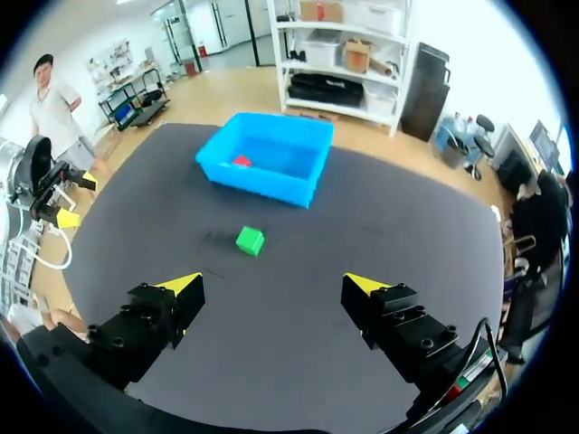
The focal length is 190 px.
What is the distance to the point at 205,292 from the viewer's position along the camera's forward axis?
0.270 m

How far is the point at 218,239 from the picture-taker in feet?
1.042

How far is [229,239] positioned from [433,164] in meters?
1.800

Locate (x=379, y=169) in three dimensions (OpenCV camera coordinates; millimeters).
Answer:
(215, -89, 365)

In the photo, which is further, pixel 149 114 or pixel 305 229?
pixel 149 114

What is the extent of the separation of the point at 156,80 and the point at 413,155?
4272mm

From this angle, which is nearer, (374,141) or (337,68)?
(337,68)

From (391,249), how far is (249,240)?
23.1cm

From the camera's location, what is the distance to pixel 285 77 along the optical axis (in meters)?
1.516

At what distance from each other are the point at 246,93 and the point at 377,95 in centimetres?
160.1

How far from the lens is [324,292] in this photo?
10.07 inches

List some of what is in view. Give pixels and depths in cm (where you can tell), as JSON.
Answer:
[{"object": "red cube", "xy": [242, 162]}, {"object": "blue box", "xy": [263, 181], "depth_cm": 31.0}]

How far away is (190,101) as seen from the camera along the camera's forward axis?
7.356 ft

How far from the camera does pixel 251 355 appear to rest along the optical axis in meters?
0.213

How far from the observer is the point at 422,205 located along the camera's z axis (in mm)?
309

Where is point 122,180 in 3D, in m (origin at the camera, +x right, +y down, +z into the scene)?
(-0.482, -0.094, 0.438)

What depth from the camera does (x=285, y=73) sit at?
1.524 meters

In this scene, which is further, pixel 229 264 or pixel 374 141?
pixel 374 141
